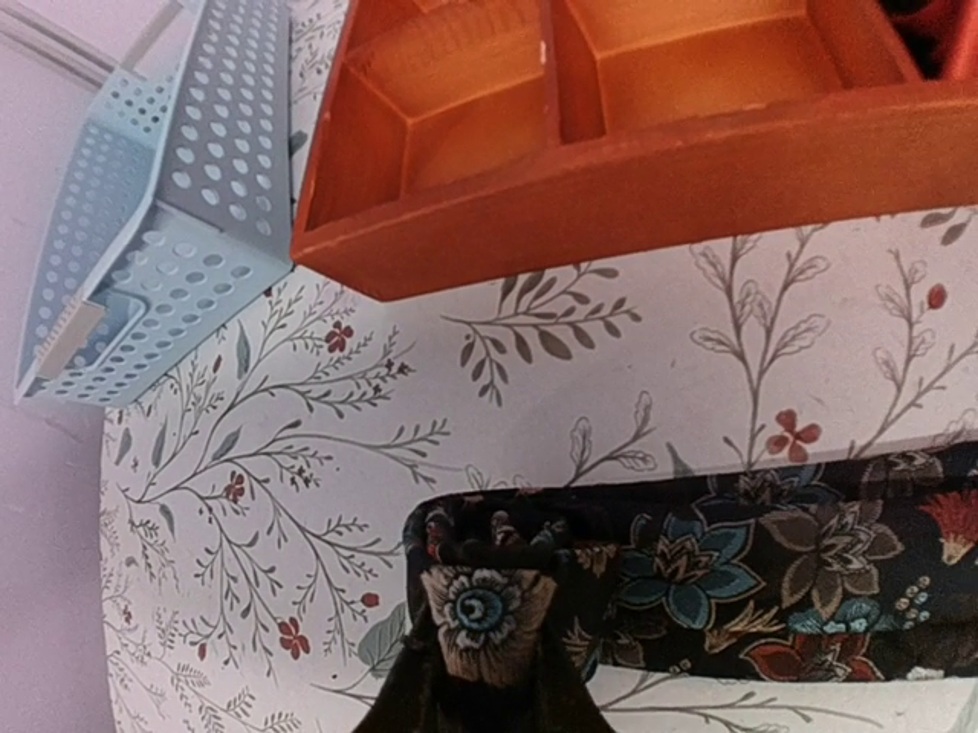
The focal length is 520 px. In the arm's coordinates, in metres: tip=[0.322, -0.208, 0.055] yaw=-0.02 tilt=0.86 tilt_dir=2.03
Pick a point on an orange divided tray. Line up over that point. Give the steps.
Orange divided tray: at (500, 138)
Where the gripper would land: (572, 588)
Gap right in the image ≈ -0.017 m
Gap up in the image ≈ 0.157 m
Image right, in the arm's axes = (cos(yaw), sin(yaw)) = (cos(-0.02), sin(-0.02)) = (1.000, -0.020)
Image up, in the arm's axes = (-sin(yaw), cos(yaw)) = (0.020, 1.000)
Move = gap right × image right + gap up × image up = -0.017 × (1.000, -0.020) + 0.157 × (0.020, 1.000) = (-0.014, 0.157) m
Target = tip + move = (0.322, -0.208) + (-0.014, 0.157) = (0.308, -0.051) m
Length of the move = √((-0.014)² + 0.157²) = 0.158 m
Lined up to begin with (within 0.02 m)? 0.158 ≥ 0.02, so no
